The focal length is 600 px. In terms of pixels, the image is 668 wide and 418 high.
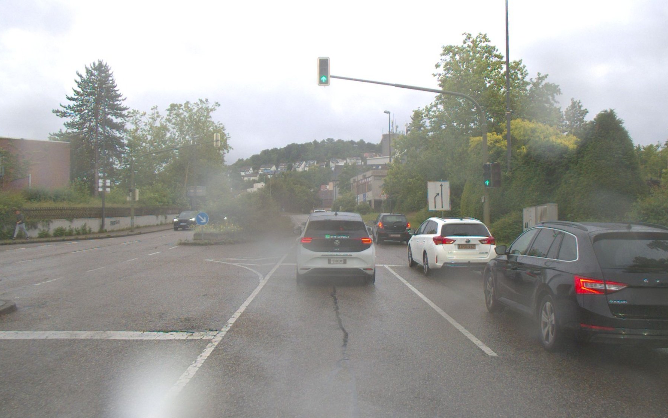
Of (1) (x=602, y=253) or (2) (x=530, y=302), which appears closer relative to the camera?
(1) (x=602, y=253)

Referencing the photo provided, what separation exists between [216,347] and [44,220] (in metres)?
34.5

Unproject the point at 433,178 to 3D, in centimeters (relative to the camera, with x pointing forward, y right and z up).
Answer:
(3941, 654, 191)

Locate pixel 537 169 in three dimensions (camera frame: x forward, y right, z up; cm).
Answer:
(2230, 757, 138)

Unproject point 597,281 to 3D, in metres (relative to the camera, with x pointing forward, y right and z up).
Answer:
(6.18, 2.71, -0.71)

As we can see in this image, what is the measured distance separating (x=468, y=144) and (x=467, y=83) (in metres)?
8.79

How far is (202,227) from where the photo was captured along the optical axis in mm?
28742

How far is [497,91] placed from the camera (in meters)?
45.2

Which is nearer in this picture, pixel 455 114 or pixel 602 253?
pixel 602 253

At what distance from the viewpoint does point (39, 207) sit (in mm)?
38153

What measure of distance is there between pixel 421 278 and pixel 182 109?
66211 millimetres

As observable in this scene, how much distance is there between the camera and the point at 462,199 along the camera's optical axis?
2920 centimetres

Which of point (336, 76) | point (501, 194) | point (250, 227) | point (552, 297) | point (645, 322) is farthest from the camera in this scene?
point (250, 227)

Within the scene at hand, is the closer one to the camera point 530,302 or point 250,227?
point 530,302

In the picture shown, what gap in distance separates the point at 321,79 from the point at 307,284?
11028 millimetres

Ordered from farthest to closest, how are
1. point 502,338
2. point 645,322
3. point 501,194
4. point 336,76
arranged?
1. point 501,194
2. point 336,76
3. point 502,338
4. point 645,322

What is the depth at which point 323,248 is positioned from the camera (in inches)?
499

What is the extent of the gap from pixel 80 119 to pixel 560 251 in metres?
77.1

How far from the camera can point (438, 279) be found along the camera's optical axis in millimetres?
14481

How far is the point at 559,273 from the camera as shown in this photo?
620 cm

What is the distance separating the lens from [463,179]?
3493cm

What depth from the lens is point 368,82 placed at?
22316 mm

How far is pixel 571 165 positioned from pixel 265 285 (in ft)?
41.2
